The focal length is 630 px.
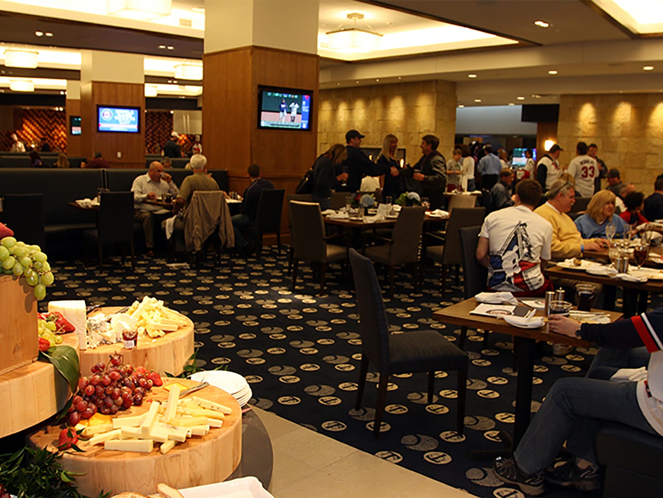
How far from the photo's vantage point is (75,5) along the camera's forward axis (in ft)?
35.2

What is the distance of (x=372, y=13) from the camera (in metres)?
11.6

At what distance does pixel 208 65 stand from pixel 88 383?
9.02 metres

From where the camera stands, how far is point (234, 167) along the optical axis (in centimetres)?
975

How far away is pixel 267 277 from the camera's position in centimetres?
735

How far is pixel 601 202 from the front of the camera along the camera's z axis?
18.4 feet

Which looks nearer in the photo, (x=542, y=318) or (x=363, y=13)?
(x=542, y=318)

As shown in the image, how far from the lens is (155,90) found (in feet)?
78.2

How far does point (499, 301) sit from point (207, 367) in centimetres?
204

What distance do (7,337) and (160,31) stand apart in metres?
11.2

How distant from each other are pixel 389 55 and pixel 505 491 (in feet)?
41.8

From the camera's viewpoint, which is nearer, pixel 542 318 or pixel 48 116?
pixel 542 318

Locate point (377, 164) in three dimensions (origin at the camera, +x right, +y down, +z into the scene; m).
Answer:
(0.64, -1.17, 8.72)

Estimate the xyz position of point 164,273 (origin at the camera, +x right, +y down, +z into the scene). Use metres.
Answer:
(-1.98, 0.29, 7.52)

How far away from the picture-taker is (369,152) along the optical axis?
56.5ft

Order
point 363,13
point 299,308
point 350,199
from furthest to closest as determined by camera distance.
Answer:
point 363,13
point 350,199
point 299,308

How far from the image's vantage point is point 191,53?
1471cm

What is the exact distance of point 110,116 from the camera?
14.5 metres

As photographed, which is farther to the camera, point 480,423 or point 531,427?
point 480,423

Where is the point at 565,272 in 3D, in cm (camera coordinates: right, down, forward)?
(162, 16, 439)

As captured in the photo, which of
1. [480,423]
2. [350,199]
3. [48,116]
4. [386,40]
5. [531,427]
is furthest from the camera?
[48,116]

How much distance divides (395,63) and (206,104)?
6268mm

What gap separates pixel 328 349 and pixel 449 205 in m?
5.76
